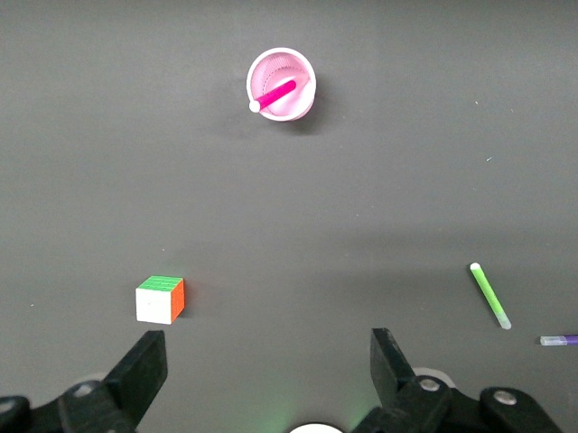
[request] you're the gripper. is the pink marker located at x=264, y=101 less than 62 cm from your fingertips? Answer yes or no.
[reply] Yes
[request] Up or down, going by the wrist camera, to point the end effector at the pink cup located at x=277, y=67?
[reply] That's a move up.
